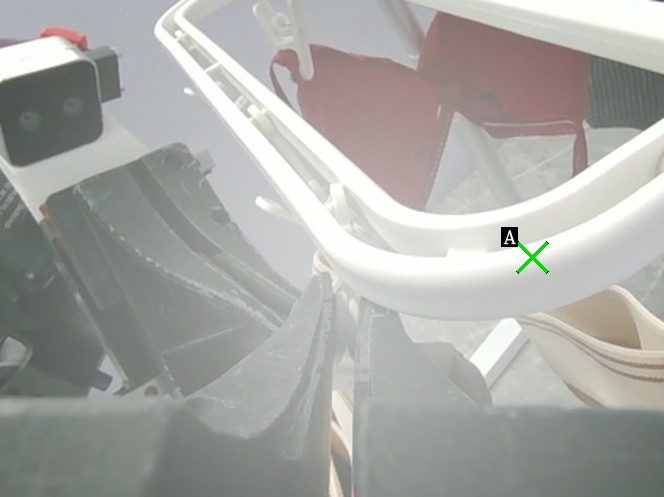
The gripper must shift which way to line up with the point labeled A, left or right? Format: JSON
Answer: {"value": "right"}
